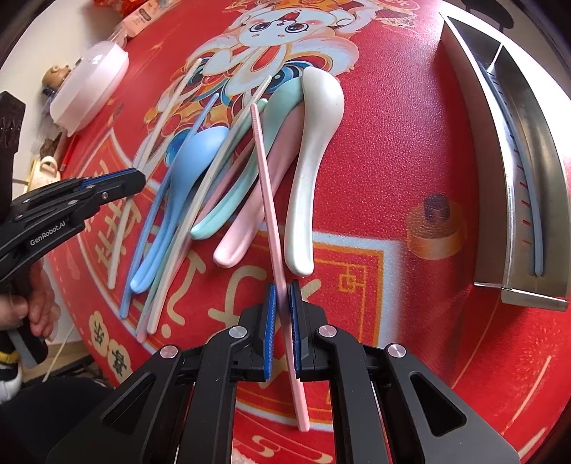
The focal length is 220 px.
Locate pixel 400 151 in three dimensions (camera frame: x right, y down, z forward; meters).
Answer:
(0.079, -0.057, 0.124)

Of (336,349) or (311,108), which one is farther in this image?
(311,108)

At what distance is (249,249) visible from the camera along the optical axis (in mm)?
140

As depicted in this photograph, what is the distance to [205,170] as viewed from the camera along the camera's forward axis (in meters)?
0.148

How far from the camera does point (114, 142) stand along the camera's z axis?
0.212 metres

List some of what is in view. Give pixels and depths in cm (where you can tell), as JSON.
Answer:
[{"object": "white spoon", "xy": [312, 150], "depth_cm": 12.3}, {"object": "blue chopstick-like stick", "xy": [528, 171]}, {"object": "steel tray", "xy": [499, 107]}, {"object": "pink chopstick", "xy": [266, 178], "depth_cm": 12.4}]

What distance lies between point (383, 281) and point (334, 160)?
0.081 metres

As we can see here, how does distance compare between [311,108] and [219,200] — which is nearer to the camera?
[311,108]

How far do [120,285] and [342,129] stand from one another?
0.236m

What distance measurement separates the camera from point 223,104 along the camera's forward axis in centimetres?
16.7

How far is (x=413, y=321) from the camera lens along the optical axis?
108mm

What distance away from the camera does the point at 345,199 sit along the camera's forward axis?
129 mm

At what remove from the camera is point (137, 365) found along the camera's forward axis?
153mm

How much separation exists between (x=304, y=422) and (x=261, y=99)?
0.776 ft

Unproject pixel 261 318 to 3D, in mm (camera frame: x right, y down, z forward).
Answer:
(-8, 34, 89)

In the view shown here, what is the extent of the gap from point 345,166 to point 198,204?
0.334 feet

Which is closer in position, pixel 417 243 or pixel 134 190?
pixel 417 243

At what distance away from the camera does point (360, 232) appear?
124 mm
